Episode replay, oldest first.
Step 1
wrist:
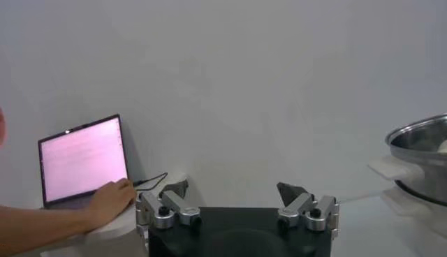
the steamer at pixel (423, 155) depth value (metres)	0.309
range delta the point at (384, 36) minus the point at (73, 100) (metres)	-0.223
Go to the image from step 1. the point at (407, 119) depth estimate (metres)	0.609
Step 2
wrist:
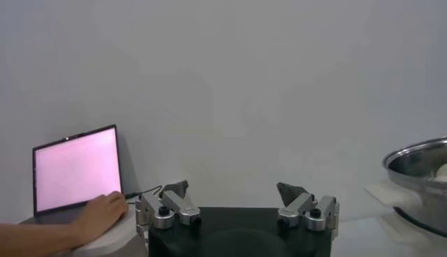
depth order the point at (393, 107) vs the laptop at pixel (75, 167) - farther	laptop at pixel (75, 167)
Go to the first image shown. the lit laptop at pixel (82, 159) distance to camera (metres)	0.772
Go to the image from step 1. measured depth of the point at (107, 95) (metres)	0.787
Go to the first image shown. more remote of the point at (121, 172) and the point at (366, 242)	point at (121, 172)
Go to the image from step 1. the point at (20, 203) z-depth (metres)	0.914
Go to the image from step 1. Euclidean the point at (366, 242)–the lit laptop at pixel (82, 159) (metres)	0.844
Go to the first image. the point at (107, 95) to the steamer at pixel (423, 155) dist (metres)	0.839
